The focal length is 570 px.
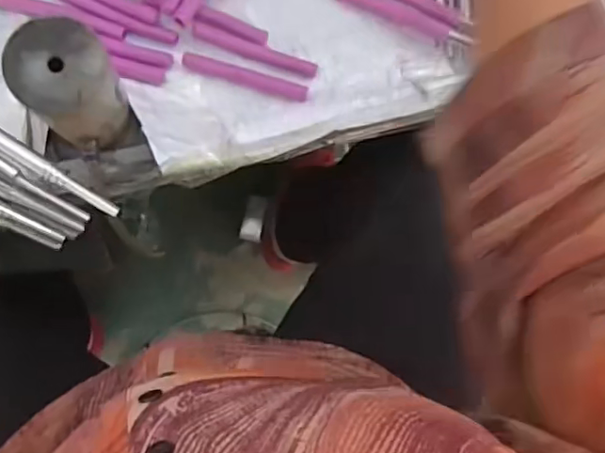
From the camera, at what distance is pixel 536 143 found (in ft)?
0.91

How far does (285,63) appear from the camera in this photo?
47.1cm

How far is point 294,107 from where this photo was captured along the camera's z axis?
0.47 metres

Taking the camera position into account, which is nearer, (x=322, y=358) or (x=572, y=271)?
(x=572, y=271)

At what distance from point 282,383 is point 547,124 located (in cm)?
19.2

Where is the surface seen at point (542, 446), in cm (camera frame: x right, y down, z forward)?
(10.0, 9.2, 24.6)

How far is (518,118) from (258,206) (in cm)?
72.4

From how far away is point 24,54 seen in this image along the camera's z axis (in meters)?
0.33

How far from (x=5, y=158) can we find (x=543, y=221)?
0.27m

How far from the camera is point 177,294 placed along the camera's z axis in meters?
0.99

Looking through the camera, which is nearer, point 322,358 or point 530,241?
point 530,241

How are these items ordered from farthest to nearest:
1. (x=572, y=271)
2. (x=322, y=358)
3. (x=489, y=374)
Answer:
(x=322, y=358)
(x=489, y=374)
(x=572, y=271)

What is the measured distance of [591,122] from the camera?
26.7 cm

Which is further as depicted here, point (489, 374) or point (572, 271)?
point (489, 374)

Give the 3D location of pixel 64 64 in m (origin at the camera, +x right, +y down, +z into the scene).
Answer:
(-0.146, -0.099, 0.338)

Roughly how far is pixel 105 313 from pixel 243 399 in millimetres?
722

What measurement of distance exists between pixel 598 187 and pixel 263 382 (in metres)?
0.20

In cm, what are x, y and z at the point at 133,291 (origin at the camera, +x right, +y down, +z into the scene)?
(-29.4, 11.2, 97.5)

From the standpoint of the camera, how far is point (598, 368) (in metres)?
0.23

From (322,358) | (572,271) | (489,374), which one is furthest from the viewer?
(322,358)

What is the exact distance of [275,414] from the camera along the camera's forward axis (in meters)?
0.28

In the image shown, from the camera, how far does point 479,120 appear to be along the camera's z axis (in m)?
0.30

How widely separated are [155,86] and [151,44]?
38mm
